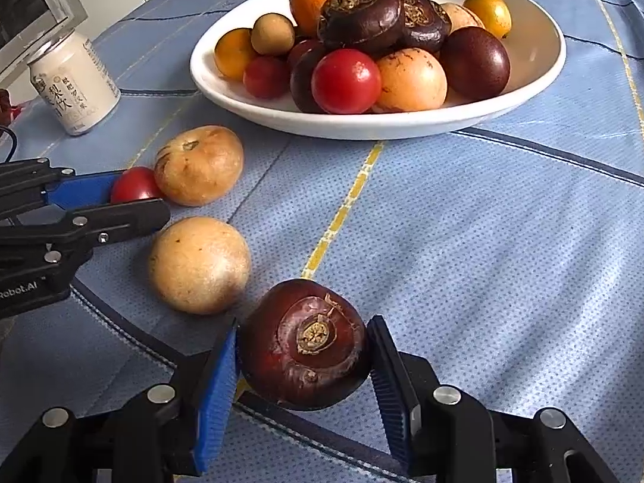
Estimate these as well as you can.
**Question:** Thinking about their actual sizes, which is smaller, the dark maroon fruit located at (302, 344) or the red tomato located at (344, 84)?
**Answer:** The red tomato.

**Question:** When the red tomato located at (344, 84) is moved to the white bowl located at (536, 43), does it go right or left in the photo?
**Answer:** Right.

**Question:** The white bowl located at (536, 43) is fixed. To meet it, should the dark maroon fruit located at (302, 344) go farther from the camera or closer to the camera? Reply with one of those two words.
**Answer:** Farther.

